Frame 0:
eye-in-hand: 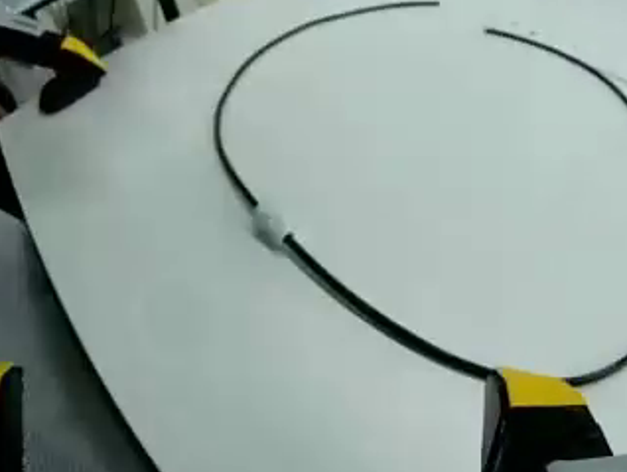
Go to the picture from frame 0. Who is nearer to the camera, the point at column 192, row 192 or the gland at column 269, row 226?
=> gland at column 269, row 226
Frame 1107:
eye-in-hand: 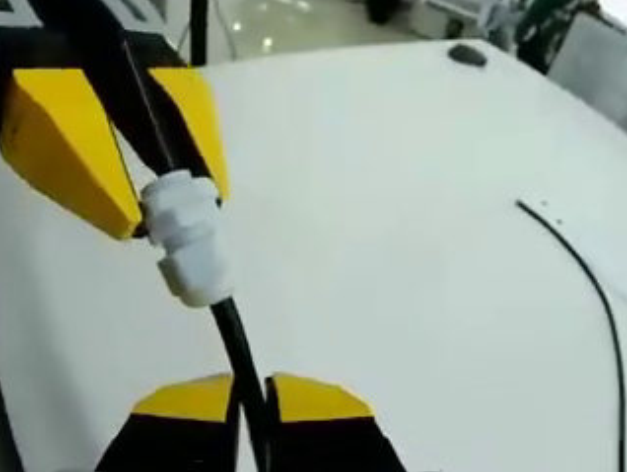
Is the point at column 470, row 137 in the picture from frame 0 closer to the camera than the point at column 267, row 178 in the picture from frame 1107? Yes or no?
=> Yes
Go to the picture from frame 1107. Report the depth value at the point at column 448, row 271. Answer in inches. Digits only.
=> 15.4
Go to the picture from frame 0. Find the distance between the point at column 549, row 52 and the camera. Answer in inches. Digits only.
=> 16.5
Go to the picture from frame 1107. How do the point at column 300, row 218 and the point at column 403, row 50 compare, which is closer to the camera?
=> point at column 300, row 218
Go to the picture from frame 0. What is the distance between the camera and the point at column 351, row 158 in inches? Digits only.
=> 13.2
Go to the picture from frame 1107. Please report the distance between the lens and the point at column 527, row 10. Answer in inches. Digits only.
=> 86.0
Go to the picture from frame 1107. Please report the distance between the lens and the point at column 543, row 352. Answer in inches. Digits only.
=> 13.4
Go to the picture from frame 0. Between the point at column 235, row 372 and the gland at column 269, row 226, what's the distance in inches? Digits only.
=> 4.0
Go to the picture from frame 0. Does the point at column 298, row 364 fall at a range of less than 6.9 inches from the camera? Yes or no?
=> No
